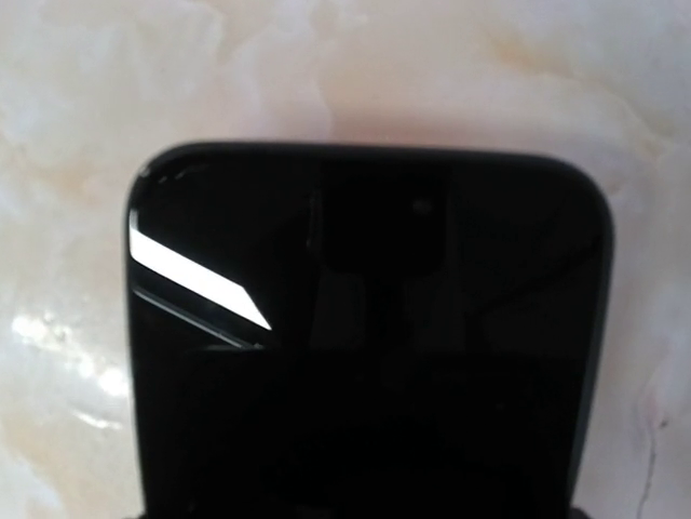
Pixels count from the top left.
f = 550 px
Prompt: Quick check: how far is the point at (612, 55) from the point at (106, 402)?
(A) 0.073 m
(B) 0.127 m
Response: B

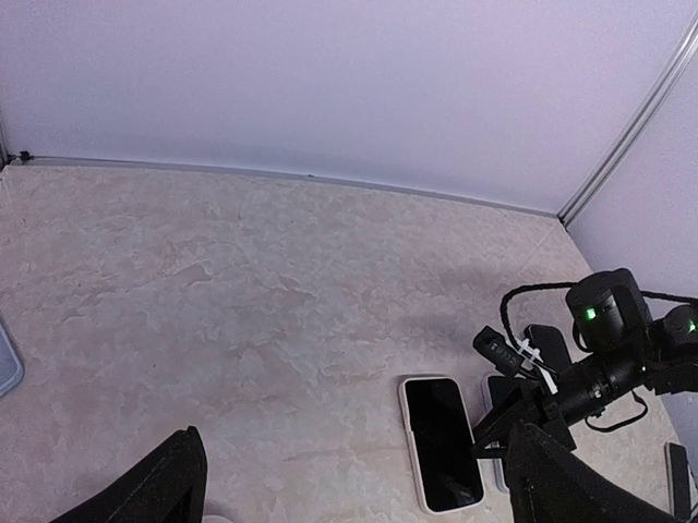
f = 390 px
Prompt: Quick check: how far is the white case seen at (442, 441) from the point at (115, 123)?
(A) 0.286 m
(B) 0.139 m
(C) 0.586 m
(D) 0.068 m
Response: C

